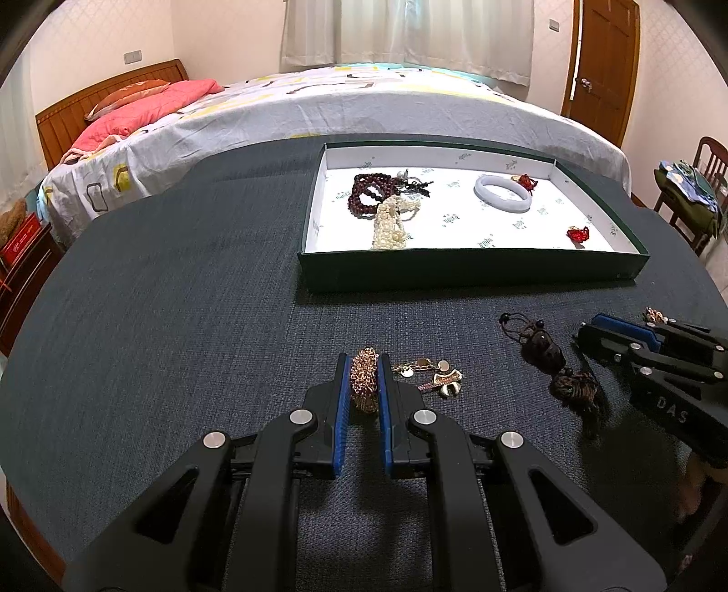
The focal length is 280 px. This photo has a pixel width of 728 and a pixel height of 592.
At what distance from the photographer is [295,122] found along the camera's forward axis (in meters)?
0.478

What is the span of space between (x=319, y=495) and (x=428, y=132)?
572 millimetres

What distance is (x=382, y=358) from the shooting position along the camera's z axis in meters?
0.114

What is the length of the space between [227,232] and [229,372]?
14.9 centimetres

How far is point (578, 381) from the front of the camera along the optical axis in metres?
0.126

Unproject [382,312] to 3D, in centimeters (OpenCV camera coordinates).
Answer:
(1.1, 1.1, 17.6)

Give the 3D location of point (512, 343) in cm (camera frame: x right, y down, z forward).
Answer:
(9.3, 3.1, 15.7)

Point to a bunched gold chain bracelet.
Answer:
[364,382]

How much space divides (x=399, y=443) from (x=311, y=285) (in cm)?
12.8

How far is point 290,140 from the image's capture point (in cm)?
46.7

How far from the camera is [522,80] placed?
1.282 m

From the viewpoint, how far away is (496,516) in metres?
0.048

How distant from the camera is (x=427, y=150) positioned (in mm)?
307

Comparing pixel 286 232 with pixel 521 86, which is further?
pixel 521 86

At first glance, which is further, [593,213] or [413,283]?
[593,213]

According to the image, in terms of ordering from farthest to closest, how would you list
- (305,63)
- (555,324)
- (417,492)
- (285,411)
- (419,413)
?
(305,63)
(555,324)
(285,411)
(417,492)
(419,413)

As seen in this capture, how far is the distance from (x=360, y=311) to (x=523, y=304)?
0.382ft

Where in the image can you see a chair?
(689, 205)

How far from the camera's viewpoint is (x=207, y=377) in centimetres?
14.4
